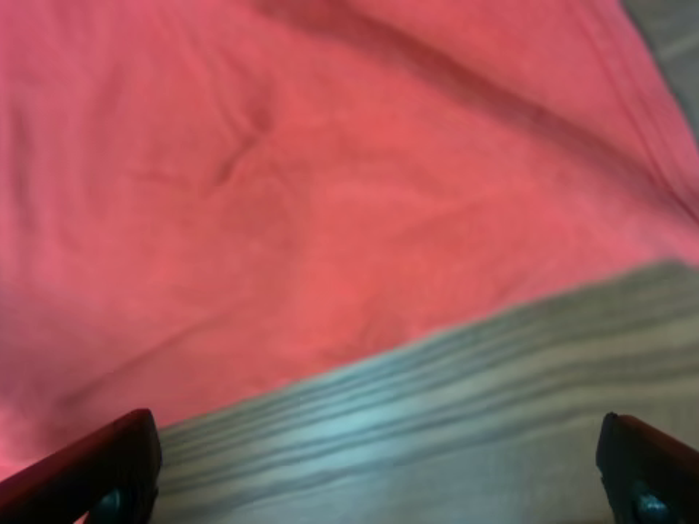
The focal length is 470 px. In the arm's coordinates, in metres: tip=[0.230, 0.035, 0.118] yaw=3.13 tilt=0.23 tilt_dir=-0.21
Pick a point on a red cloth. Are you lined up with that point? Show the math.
Red cloth: pixel (262, 184)
Where the gripper would land: (456, 233)
Error right in the picture ≈ -0.094 m
Error up in the picture ≈ 0.017 m
Picture right, in the arm's axes = (cos(yaw), sin(yaw)) = (cos(3.13), sin(3.13)) = (-1.000, 0.012)
Picture up, in the arm's axes = (-sin(yaw), cos(yaw)) = (-0.012, -1.000)
Move = error right × picture right + error up × picture up = -0.094 × (-1.000, 0.012) + 0.017 × (-0.012, -1.000) = (0.094, -0.018) m
Target = tip + move = (0.230, 0.035) + (0.094, -0.018) = (0.324, 0.017) m
Distance to move = √(0.094² + (-0.018)²) = 0.096 m
Lined up (within 0.02 m)? 0.096 ≥ 0.02, so no
